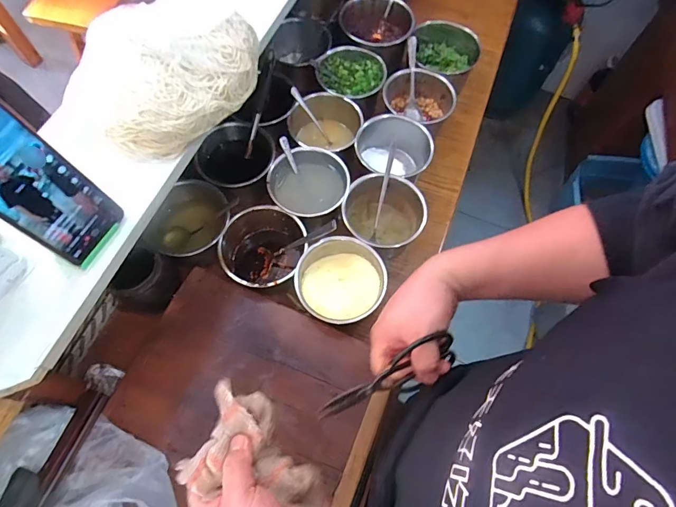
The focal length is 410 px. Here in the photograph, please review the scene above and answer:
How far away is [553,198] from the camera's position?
5.486ft

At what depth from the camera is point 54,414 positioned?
1.761ft

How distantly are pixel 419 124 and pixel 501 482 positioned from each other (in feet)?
2.024

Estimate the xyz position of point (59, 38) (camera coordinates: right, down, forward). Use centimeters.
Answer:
(-119.1, -91.8, 174.1)

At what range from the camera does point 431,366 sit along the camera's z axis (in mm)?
414

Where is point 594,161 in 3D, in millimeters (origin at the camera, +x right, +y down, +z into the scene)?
(918, -329, 1454)

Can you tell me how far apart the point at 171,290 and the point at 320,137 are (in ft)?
1.290

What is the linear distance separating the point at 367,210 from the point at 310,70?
11.78 inches

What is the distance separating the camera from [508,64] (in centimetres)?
149.8

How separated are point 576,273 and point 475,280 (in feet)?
0.313

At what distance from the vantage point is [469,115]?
2.744 feet

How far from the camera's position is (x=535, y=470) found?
0.708ft

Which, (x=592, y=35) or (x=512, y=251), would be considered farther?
(x=592, y=35)

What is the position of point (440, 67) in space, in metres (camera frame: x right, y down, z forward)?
(0.208, -0.378, 0.828)

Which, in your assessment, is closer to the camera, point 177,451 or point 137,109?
point 137,109

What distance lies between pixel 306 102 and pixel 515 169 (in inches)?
49.10

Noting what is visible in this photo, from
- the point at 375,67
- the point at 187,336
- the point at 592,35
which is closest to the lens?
the point at 187,336

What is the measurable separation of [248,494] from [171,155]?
0.364 metres

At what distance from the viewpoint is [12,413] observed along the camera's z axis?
17.98 inches

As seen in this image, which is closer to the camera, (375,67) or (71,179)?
(71,179)

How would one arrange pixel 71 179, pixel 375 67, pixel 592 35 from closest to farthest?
1. pixel 71 179
2. pixel 375 67
3. pixel 592 35

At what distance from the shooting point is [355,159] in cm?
68.9

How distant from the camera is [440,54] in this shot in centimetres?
84.5
